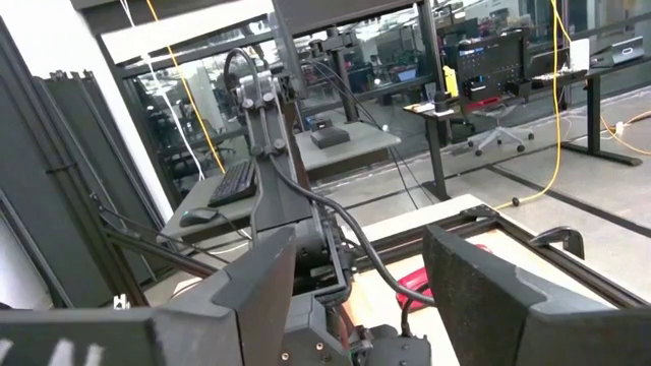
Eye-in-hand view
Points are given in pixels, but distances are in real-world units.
Between pixel [217, 77] and pixel [161, 28], the distance is 0.7 m.
Looking at pixel [61, 144] and pixel [161, 28], the one further back is pixel [161, 28].
Between pixel [62, 77] and pixel [217, 77], the one that lies farther from the camera is pixel [217, 77].
The distance from the camera to pixel [130, 199] is 2.9 m.
Relative to the camera, pixel [595, 234] sits at a depth of 1.9 m.
The distance from the camera to pixel [517, 200] is 2.4 m.
The segment joining pixel [62, 77] and pixel [517, 200] has a length of 3.6 m.
